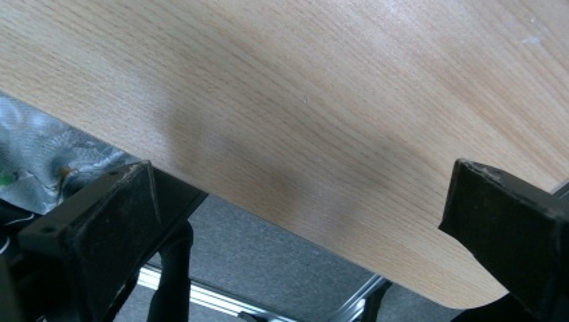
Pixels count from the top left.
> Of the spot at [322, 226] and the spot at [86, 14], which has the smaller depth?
The spot at [86, 14].
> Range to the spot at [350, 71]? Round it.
9 cm.
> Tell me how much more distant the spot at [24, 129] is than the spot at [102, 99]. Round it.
5 cm.
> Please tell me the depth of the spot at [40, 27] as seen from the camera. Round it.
8 cm.
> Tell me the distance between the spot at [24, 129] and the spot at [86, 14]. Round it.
10 cm.
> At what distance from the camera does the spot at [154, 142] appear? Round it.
10 cm.
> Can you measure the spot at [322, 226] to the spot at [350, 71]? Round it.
6 cm.
